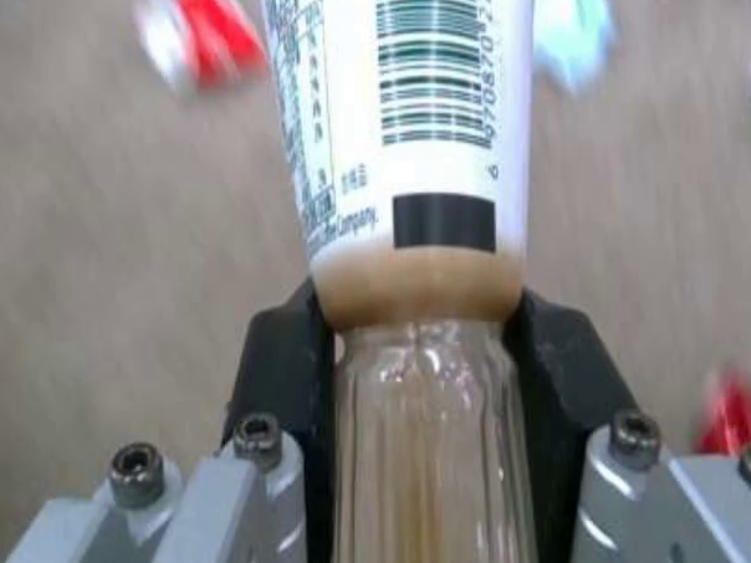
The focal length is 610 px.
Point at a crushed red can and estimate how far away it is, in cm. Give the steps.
Pixel: (199, 36)
Edges: (140, 41), (242, 7)
Size in the image = √((242 − 140)² + (41 − 7)²) = 108 px
Real size ≈ 13.3 cm
Distance = focal length × real size ÷ size in the image = 610 × 13.3 ÷ 108 = 75.1 cm
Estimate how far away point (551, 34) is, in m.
0.625
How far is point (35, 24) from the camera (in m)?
0.829
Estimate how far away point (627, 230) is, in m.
0.530
